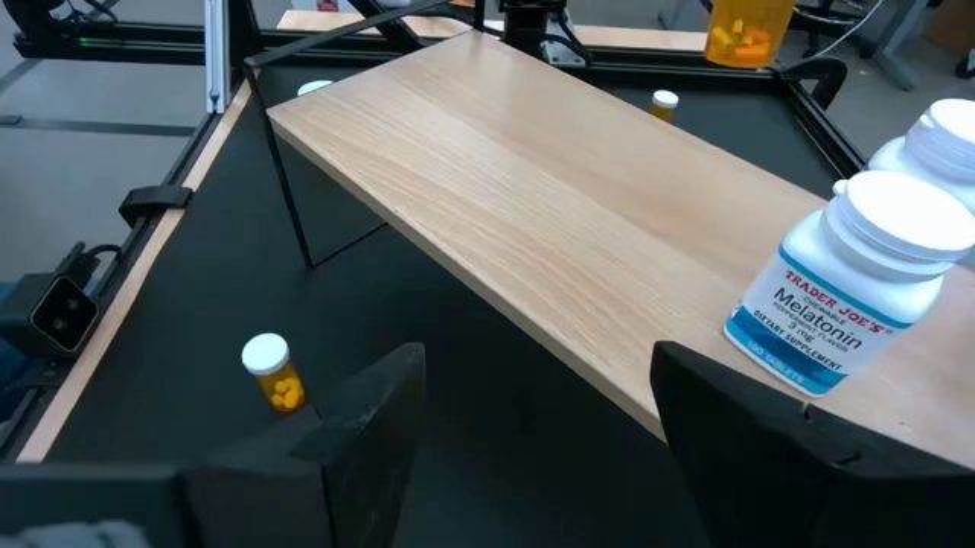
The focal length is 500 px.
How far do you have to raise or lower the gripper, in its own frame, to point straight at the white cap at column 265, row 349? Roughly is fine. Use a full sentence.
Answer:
For the arm to point straight at the white cap at column 265, row 349, its up/down shift in the gripper's own frame is 9 cm down.
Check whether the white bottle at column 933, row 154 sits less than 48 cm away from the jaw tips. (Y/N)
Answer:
Y
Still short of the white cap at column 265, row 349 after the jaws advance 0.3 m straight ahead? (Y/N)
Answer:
N
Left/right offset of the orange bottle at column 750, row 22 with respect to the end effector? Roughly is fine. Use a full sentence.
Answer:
To line the gripper up with the orange bottle at column 750, row 22, it needs to move 13 cm right.
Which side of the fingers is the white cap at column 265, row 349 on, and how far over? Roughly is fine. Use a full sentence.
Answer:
With respect to the gripper tips, the lateral displacement of the white cap at column 265, row 349 is 15 cm left.
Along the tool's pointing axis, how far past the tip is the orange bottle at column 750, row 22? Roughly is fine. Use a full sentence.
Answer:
The axial distance from the jaws to the orange bottle at column 750, row 22 is 21 cm.
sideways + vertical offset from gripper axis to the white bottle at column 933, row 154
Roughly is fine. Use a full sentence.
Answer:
The alignment correction needed for the white bottle at column 933, row 154 in the tool frame is 17 cm right and 3 cm up.
